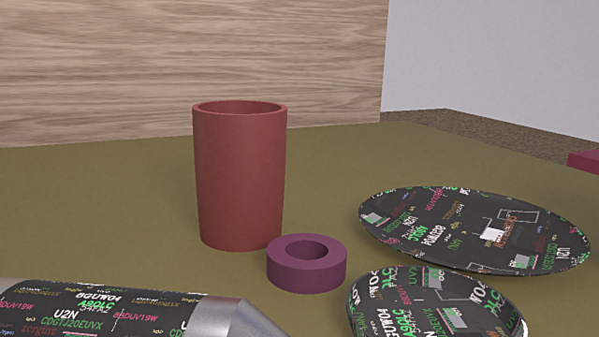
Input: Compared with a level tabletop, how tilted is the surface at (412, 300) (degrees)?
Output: 0
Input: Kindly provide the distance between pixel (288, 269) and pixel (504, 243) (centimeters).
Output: 20.1
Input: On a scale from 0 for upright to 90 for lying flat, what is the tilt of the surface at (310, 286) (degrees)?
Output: 0
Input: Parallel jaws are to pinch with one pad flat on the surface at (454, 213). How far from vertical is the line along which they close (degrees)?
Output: 0
